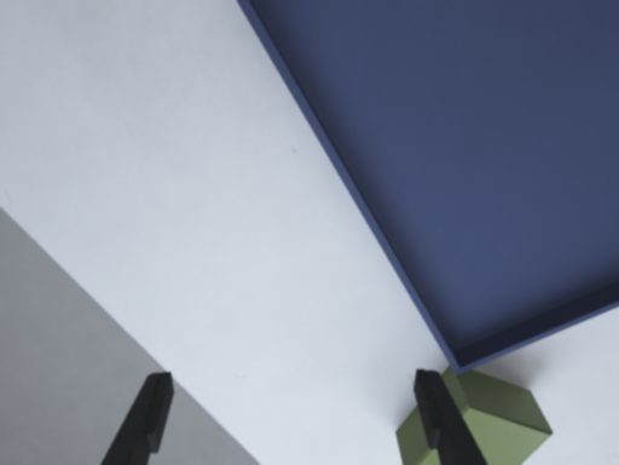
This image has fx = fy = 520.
Prompt: I'd like the distance from the camera to the block at (489, 418).
Response: 0.167 m.

Prompt: what is distance between pixel (376, 270) and the block at (489, 418)
Response: 0.060 m.

Prompt: If I drew a straight line from pixel (595, 254) to pixel (426, 177), how long would it be?
Response: 0.061 m.

Prompt: Tell me how far into the scene pixel (512, 130) sits, measured from the camera.
Response: 0.138 m.

Prompt: I need the depth offset of pixel (383, 316) relative to pixel (277, 200), please.
Response: 0.023 m.

Prompt: Could you figure out which of pixel (386, 326) and pixel (426, 177) is farther away?
Response: Pixel (386, 326).

Prompt: What's the camera depth reading for pixel (376, 270)?
Response: 0.161 m.

